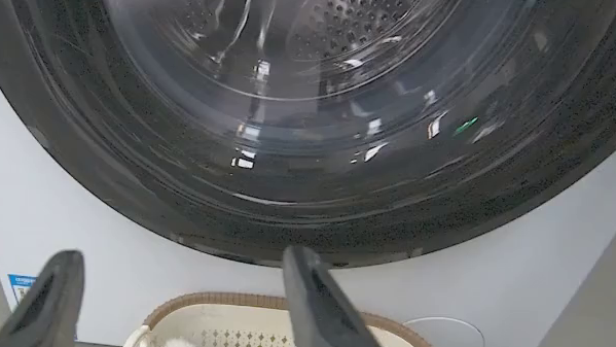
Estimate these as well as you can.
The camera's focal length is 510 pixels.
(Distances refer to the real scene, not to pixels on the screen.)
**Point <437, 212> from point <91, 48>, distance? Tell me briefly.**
Straight-line distance, point <437, 212> to point <91, 48>: 29.6 cm.

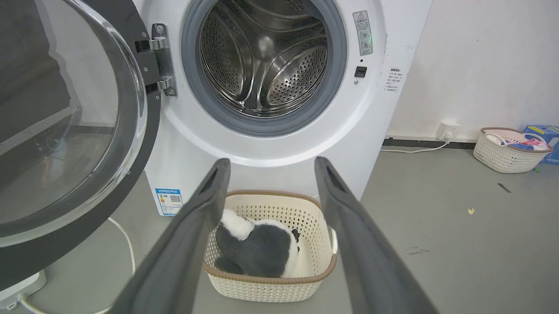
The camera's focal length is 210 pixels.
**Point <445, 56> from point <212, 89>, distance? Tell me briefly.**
Straight-line distance, point <445, 56> to point <212, 89>: 104.2 cm.

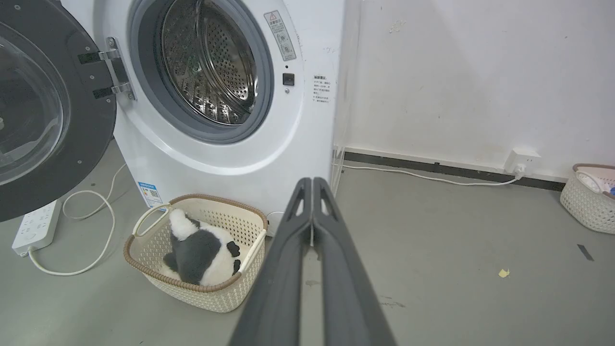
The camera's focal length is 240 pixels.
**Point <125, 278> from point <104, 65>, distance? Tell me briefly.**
Straight-line distance, point <125, 278> to point <104, 65>: 52.9 cm.

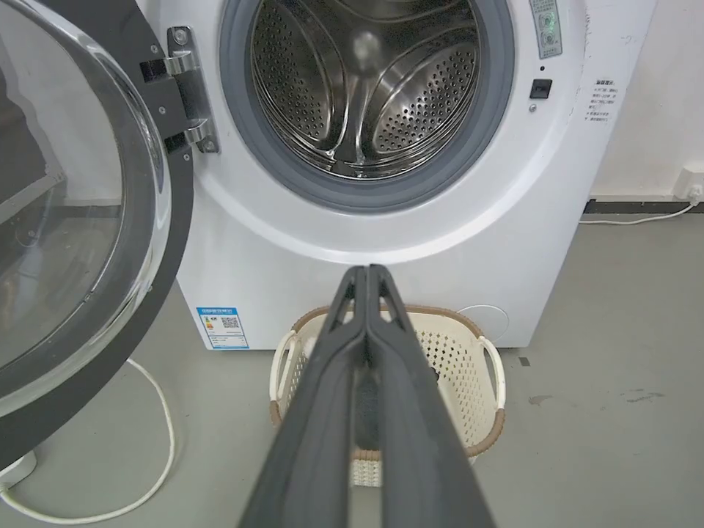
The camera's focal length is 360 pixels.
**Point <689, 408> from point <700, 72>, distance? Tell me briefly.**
Straight-line distance, point <689, 408> to point <700, 72>: 83.8 cm.

